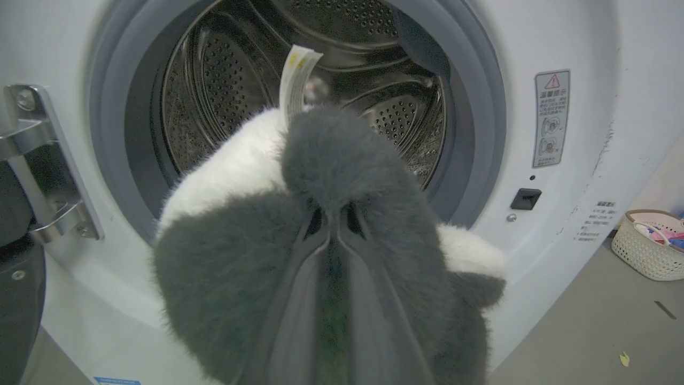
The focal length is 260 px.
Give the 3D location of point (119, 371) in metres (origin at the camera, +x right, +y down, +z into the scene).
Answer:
(-0.293, 0.253, 0.341)

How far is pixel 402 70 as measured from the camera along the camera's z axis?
0.53 m

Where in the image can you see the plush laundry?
(229, 257)

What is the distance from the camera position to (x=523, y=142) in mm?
209

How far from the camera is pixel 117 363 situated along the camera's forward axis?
32.9cm

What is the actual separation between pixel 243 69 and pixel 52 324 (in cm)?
46.6

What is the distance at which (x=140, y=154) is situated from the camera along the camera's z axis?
0.23 meters

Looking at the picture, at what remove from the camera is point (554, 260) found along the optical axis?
0.830 feet

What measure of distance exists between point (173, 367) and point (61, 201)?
258mm

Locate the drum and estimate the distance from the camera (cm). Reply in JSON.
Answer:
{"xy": [225, 81], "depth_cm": 51.6}

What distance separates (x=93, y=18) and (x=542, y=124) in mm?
324

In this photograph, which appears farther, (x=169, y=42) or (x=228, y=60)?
(x=228, y=60)

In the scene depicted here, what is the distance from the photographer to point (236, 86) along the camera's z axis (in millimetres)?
518

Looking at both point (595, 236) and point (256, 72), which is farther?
point (256, 72)

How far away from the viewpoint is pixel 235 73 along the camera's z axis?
511mm

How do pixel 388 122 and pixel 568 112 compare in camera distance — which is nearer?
pixel 568 112

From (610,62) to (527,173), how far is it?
96 mm

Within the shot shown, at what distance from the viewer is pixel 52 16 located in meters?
0.15

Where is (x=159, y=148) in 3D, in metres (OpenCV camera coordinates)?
(-0.180, -0.037, 0.265)
